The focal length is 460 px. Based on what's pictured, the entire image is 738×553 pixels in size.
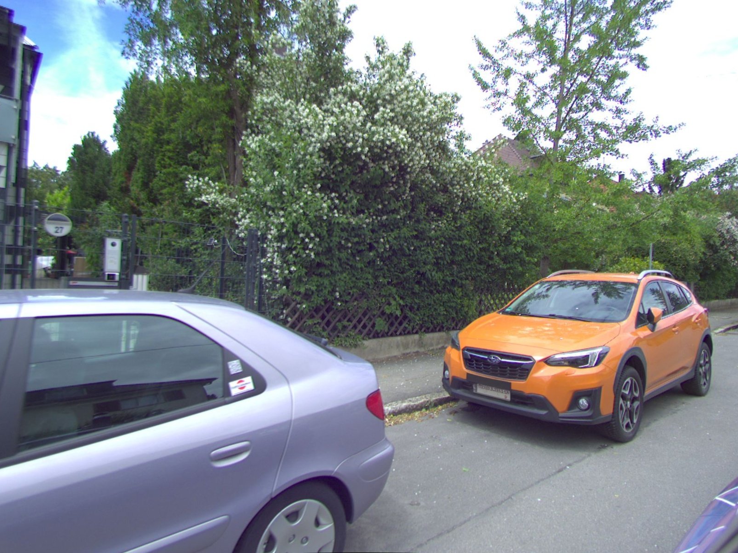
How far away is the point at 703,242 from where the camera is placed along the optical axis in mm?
17395

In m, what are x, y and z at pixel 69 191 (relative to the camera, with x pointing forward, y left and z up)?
(19.80, 13.10, 3.60)

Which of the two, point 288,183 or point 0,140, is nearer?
point 288,183

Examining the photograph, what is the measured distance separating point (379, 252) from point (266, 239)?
5.63ft

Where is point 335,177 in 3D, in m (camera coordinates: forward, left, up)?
(6.33, 0.46, 1.32)

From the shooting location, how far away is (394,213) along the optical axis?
7113 mm

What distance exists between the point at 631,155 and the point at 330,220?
7227 mm

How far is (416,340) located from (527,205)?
394cm

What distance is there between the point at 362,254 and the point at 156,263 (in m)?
4.40

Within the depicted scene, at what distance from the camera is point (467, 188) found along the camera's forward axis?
787 cm

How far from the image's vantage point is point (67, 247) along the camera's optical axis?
18.2 meters

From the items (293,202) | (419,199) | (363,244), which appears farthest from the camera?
(419,199)

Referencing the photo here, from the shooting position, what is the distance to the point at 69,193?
19.9 metres

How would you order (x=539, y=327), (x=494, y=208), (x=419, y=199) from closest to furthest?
1. (x=539, y=327)
2. (x=419, y=199)
3. (x=494, y=208)

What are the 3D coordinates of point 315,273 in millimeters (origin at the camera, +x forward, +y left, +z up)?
(6427, 756, 32)

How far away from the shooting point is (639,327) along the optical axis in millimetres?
4632

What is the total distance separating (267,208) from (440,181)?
9.55 feet

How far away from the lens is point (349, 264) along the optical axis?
6.72 m

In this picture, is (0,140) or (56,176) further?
(56,176)

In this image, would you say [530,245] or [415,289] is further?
[530,245]

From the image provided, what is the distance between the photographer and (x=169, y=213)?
29.3 feet

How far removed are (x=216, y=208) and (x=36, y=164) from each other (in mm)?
33199

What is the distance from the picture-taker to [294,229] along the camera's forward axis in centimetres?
621
